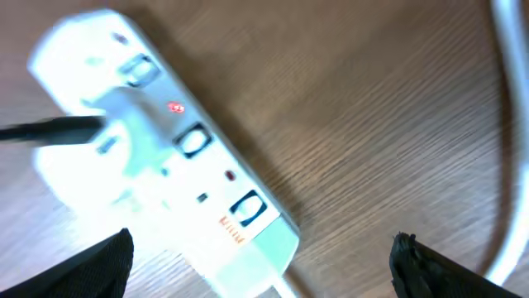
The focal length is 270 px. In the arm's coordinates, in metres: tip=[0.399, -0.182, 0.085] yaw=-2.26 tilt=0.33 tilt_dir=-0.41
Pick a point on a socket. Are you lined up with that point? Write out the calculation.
Socket: pixel (178, 157)
Going straight down, the gripper lands at: (275, 184)
Error right in the picture ≈ -0.058 m
Error up in the picture ≈ 0.021 m
Picture right, in the arm's axes = (cos(yaw), sin(yaw)) = (cos(-2.26), sin(-2.26)) = (-0.636, -0.772)
Picture up, in the arm's axes = (-sin(yaw), cos(yaw)) = (0.772, -0.636)
Move = error right * picture right + error up * picture up = -0.058 * (-0.636, -0.772) + 0.021 * (0.772, -0.636) = (0.053, 0.031) m
New position = tip + move = (0.399, -0.182) + (0.053, 0.031) = (0.452, -0.151) m
Length of the move = sqrt(0.053^2 + 0.031^2) = 0.061 m
Lined up (within 0.02 m)? 0.061 >= 0.02, so no
